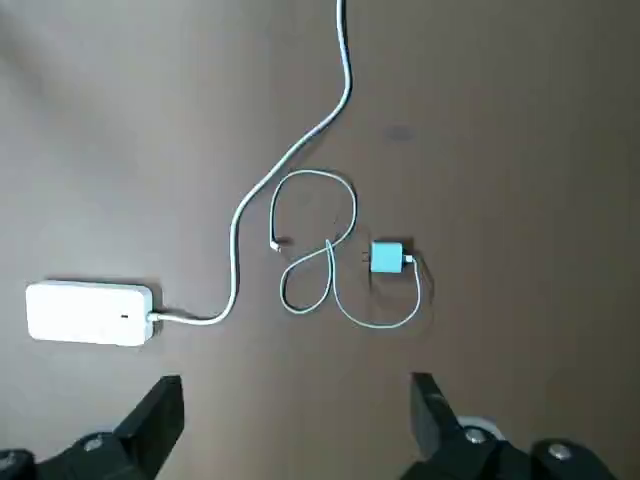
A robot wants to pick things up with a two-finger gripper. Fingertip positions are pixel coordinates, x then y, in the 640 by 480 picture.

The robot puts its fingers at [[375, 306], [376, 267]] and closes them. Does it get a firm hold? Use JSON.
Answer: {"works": false, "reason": "finger_hits_object"}

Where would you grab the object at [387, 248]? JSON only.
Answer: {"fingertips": [[391, 276], [392, 234]]}

